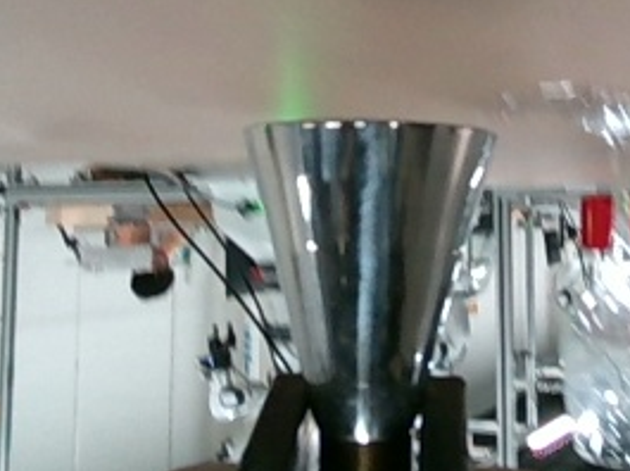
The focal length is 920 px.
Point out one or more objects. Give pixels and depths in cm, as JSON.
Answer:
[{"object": "metal cup", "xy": [367, 269], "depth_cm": 13.0}]

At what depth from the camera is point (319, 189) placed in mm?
129

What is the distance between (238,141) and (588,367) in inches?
12.88

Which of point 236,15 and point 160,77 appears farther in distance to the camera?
point 160,77

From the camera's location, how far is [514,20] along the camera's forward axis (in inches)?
10.57

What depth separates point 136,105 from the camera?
0.488m

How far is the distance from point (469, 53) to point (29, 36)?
149 mm

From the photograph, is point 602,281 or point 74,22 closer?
point 74,22

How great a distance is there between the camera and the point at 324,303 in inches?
5.28

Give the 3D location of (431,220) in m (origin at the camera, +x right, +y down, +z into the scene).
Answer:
(0.017, -0.002, 0.130)

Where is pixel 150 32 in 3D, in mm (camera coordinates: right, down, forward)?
(-52, -66, 298)

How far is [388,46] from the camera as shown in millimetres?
316

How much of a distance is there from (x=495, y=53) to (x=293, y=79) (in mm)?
105

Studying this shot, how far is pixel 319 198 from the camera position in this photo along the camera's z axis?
0.424 ft

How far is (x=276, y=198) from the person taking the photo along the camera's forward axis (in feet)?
0.441

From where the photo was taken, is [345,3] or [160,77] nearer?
[345,3]

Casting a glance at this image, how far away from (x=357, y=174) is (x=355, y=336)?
2.4cm

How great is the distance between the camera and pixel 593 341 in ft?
1.744
